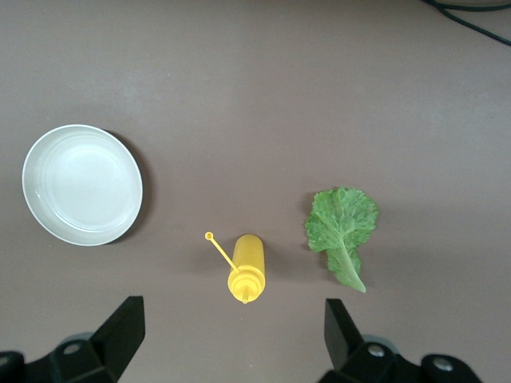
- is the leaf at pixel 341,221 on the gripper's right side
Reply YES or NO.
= YES.
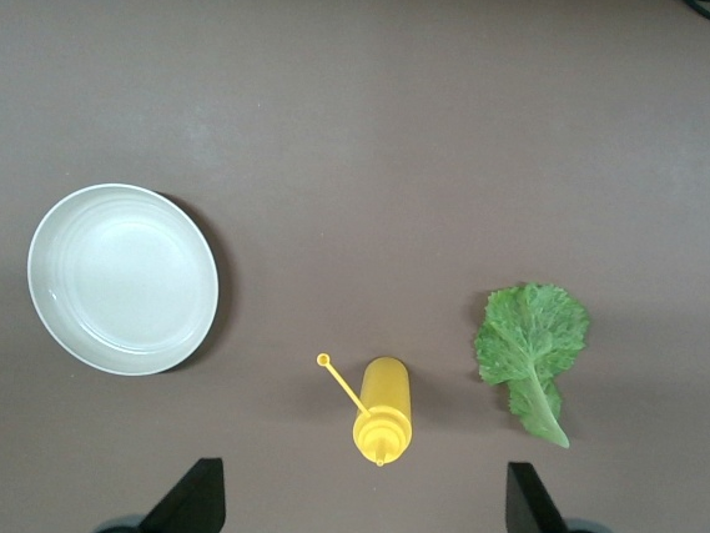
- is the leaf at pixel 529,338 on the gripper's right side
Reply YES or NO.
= YES.
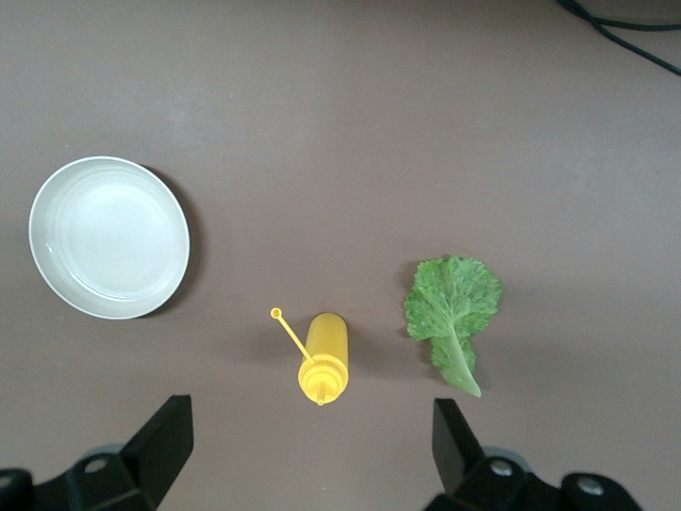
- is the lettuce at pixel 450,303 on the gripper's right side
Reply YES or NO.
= YES.
